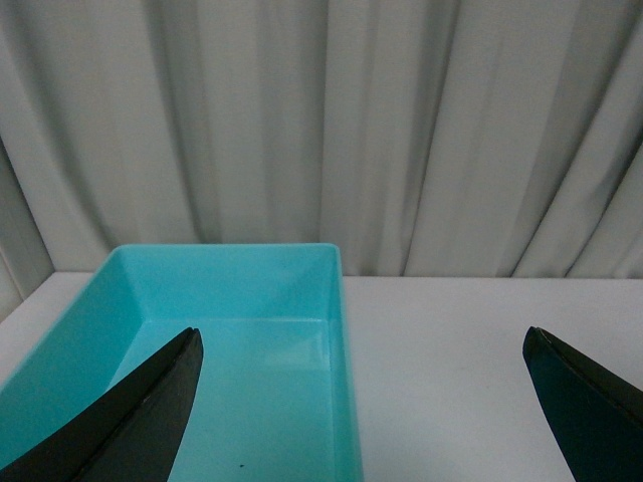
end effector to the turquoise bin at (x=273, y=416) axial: 0.164m.
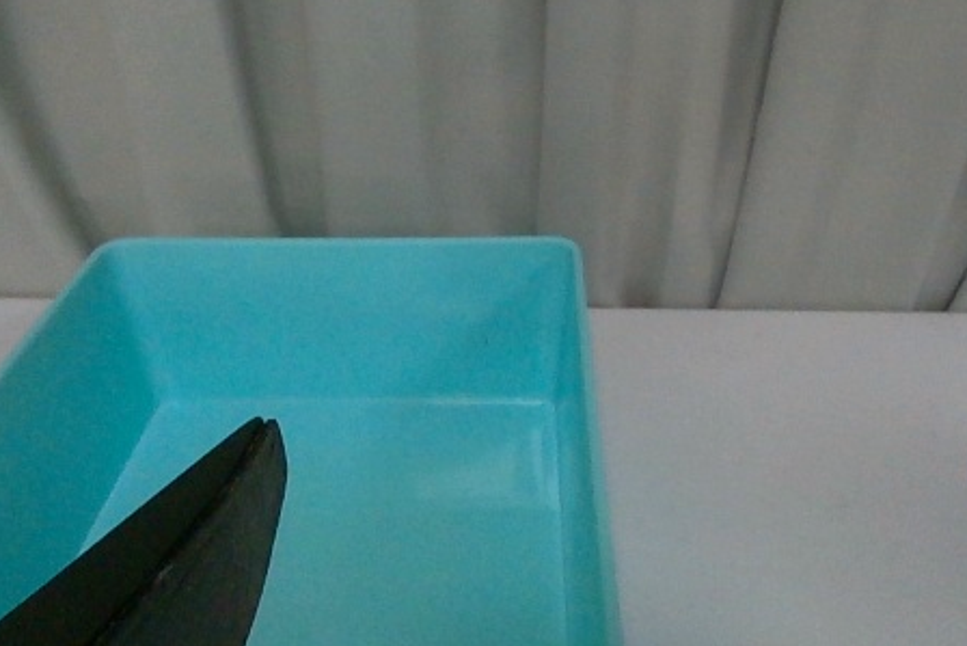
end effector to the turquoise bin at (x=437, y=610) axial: 0.160m.
